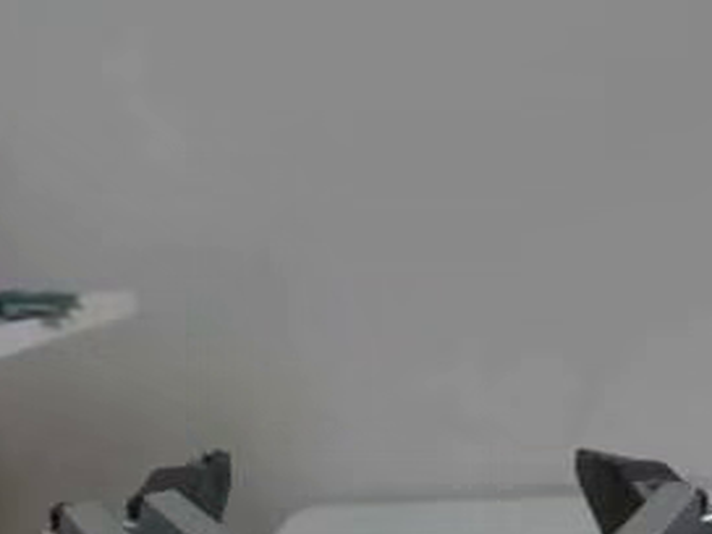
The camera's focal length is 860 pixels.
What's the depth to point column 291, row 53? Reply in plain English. Relative to the camera, point column 291, row 53 sits at a depth of 74.1 centimeters.
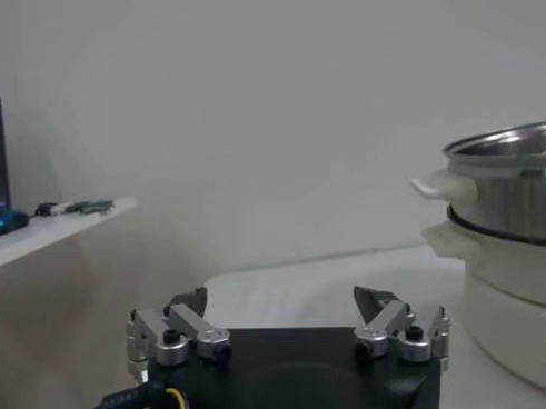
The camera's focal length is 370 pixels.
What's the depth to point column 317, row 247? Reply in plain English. Relative to the camera, point column 317, row 247 sits at a depth of 78.4 centimeters.
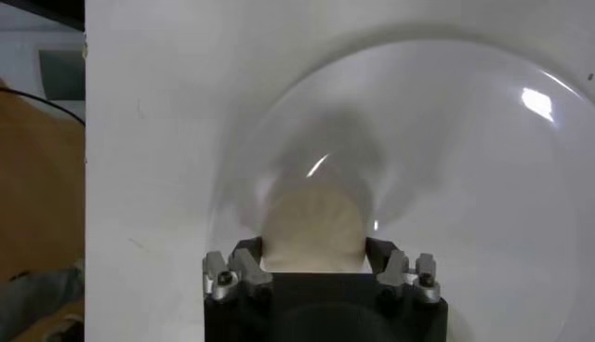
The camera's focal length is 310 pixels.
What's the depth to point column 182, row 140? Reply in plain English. Relative to the camera, point column 182, row 140 sits at a depth of 24.9 centimeters.
